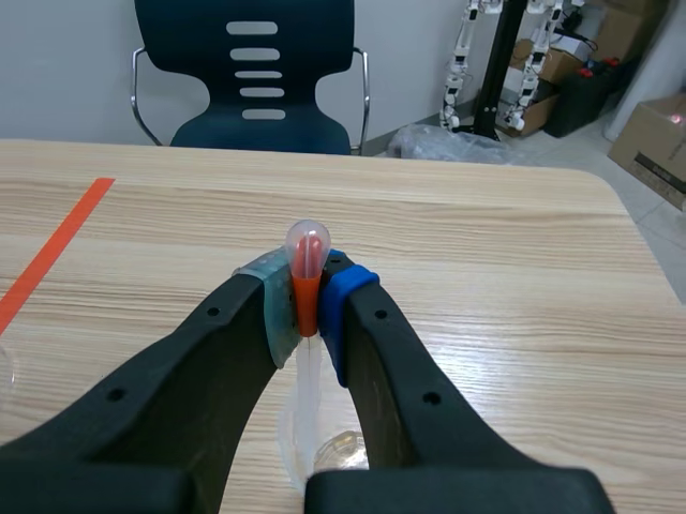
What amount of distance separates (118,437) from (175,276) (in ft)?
1.018

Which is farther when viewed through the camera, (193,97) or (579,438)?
(193,97)

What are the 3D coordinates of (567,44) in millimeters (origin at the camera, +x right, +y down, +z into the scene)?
(856, -826, 1625)

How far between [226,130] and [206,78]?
121 millimetres

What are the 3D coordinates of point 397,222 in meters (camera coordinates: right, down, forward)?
(0.044, -0.030, 0.392)

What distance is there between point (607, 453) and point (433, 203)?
24.4cm

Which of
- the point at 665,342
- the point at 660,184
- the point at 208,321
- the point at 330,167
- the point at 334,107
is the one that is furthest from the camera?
the point at 660,184

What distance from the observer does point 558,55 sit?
1.582 metres

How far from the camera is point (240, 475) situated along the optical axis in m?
0.245

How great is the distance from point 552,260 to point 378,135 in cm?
131.1

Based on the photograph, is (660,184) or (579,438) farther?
(660,184)

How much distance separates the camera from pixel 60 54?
88.2 centimetres

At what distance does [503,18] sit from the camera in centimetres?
136.5

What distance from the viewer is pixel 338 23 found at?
2.739 feet

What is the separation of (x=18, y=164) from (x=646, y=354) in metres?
0.614

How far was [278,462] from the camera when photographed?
0.822 ft

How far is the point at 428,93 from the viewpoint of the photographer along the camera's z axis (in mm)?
1582

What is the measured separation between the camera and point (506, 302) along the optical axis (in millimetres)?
333

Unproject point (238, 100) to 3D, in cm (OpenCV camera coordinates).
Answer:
(-27.0, -37.7, 101.9)

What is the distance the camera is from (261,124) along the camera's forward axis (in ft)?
3.357

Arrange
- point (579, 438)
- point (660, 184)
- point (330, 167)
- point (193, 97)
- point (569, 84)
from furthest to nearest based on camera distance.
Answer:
point (569, 84)
point (660, 184)
point (193, 97)
point (330, 167)
point (579, 438)

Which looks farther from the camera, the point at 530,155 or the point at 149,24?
the point at 530,155

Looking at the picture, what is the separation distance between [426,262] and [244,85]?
806 mm
